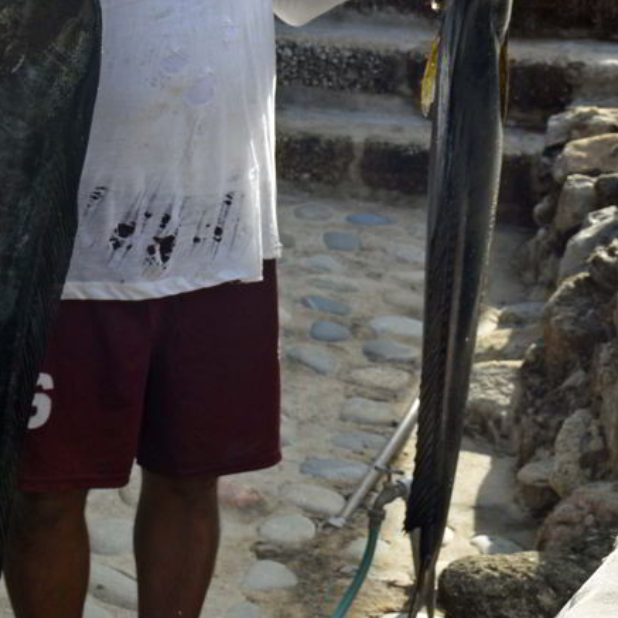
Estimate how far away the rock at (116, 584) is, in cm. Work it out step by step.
Opposite edges: (93, 563), (134, 610)
Real size: about 13.0 cm
Size in the image = sqrt((134 - 93)^2 + (610 - 563)^2) = 62 px
Focal length: about 1890 px
Depth = focal length * real size / size in the image = 1890 * 13.0 / 62 = 396.3 cm
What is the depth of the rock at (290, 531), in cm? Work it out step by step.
Opposite edges: (257, 531), (316, 531)
Real size: about 13.1 cm
Size in the image = 316 - 257 = 59 px
Depth = focal length * real size / size in the image = 1890 * 13.1 / 59 = 419.6 cm
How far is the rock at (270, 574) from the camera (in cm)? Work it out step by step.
Opposite edges: (244, 577), (297, 577)
Real size: about 11.1 cm
Size in the image = 297 - 244 = 53 px
Depth = focal length * real size / size in the image = 1890 * 11.1 / 53 = 395.8 cm
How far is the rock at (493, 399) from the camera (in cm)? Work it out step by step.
Opposite edges: (510, 360), (497, 450)
Real size: about 22.8 cm
Size in the image = sqrt((510 - 497)^2 + (450 - 360)^2) = 91 px
Depth = focal length * real size / size in the image = 1890 * 22.8 / 91 = 473.5 cm
